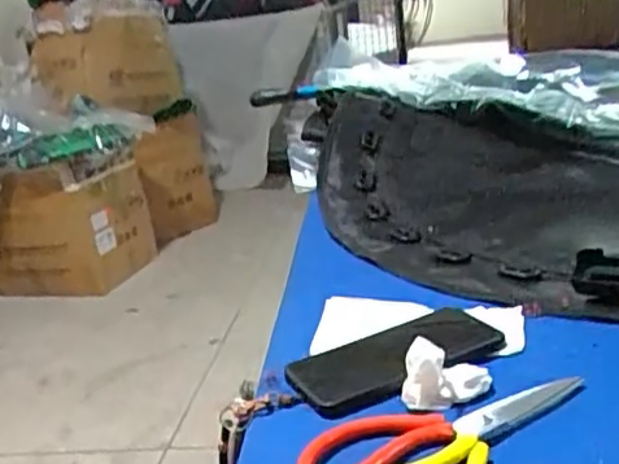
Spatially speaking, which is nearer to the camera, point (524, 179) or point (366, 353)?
point (366, 353)

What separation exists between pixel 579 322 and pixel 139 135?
2464mm

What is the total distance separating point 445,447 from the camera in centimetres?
46.8

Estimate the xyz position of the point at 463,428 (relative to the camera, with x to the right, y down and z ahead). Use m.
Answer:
(0.101, 0.128, 0.493)

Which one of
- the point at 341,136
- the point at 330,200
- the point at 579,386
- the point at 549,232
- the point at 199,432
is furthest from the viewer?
the point at 199,432

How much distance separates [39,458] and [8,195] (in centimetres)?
121.2

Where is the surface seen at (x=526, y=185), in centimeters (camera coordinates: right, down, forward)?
(27.0, -5.7, 93.7)

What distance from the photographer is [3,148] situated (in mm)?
2637

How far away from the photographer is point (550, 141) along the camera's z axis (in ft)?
3.541

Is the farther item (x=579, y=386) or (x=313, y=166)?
(x=313, y=166)

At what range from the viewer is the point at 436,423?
499mm

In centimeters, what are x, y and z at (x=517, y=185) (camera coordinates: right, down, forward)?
(26.3, -5.8, 95.4)

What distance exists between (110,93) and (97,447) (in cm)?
142.7

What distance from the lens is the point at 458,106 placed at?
45.54 inches

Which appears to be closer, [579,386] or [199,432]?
[579,386]

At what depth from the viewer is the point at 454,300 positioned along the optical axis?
686mm

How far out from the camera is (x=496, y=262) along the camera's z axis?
0.762 meters

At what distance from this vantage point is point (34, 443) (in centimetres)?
194.0

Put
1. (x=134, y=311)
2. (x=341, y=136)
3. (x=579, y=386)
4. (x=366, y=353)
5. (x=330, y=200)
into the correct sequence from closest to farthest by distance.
(x=579, y=386), (x=366, y=353), (x=330, y=200), (x=341, y=136), (x=134, y=311)

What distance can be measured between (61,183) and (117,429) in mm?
1070

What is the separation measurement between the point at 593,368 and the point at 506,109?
0.609 m

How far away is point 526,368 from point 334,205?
0.416 metres

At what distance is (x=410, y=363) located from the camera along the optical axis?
1.766 feet
